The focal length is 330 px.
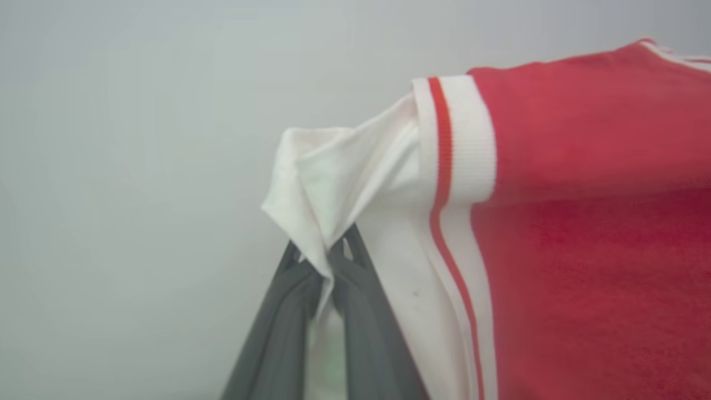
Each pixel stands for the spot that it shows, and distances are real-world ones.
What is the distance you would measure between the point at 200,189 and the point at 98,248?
114 millimetres

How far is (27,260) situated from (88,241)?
6.0 cm

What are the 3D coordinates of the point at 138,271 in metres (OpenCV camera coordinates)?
(-0.218, 0.072, 0.316)

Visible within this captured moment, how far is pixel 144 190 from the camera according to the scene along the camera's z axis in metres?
0.298

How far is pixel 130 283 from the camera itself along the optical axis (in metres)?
0.317

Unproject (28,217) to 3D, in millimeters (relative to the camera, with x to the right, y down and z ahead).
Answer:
(-302, 17, 279)

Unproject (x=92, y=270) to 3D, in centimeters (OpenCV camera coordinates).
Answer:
(-25.9, 7.0, 30.5)

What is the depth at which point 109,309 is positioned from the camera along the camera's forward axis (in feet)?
1.045

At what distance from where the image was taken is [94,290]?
311 mm

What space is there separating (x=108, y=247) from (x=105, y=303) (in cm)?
6.3

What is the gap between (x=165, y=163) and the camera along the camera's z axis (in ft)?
0.974

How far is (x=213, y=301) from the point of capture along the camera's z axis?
0.341 meters

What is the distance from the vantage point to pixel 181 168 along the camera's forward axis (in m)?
0.301

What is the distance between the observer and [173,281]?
0.326 metres

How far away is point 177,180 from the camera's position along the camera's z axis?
30.2 centimetres
